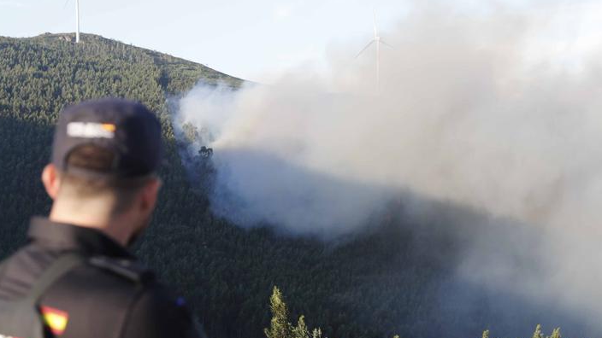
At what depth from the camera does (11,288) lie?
2551mm

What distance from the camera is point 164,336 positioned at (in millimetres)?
2316

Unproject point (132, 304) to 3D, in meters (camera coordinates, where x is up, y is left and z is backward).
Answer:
(-0.36, 0.44, -2.32)

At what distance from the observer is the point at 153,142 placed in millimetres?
2666

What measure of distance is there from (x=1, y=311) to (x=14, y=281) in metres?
0.09

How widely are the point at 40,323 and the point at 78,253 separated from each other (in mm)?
220

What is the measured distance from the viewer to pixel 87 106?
2.70m

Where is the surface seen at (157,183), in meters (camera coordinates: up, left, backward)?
(-0.05, 0.44, -2.73)

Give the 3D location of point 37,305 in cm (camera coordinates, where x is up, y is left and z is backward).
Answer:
(-38, 72, -245)

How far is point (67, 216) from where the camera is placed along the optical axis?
2577 mm

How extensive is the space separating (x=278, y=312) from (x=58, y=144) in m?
41.8

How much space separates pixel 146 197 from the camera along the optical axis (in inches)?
105

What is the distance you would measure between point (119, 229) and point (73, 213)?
0.44 ft

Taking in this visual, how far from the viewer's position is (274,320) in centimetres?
4373

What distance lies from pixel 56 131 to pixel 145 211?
15.5 inches

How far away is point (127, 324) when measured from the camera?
2.31m

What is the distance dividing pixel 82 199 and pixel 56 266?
22 centimetres

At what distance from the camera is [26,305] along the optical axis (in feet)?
8.06
